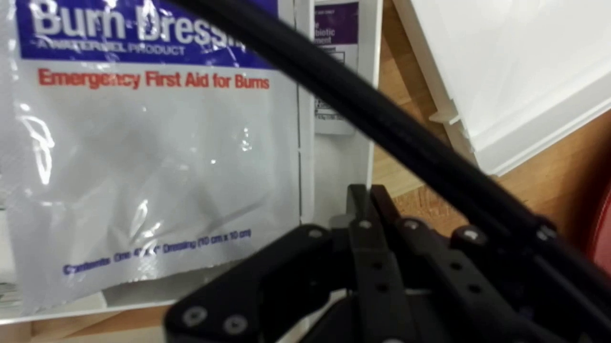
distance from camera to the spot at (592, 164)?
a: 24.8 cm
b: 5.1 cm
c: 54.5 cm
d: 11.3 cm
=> a
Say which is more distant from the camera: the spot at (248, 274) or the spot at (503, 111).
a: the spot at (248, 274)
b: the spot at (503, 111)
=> b
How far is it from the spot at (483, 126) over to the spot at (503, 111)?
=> 1.5 cm
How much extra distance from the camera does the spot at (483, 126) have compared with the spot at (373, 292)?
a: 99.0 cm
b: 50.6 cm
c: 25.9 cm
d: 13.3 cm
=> d
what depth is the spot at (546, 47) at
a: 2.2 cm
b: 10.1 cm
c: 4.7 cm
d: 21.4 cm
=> d
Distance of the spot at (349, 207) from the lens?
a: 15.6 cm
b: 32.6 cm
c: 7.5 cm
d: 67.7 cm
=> a
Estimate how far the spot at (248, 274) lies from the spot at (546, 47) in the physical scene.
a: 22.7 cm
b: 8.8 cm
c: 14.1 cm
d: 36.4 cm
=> a
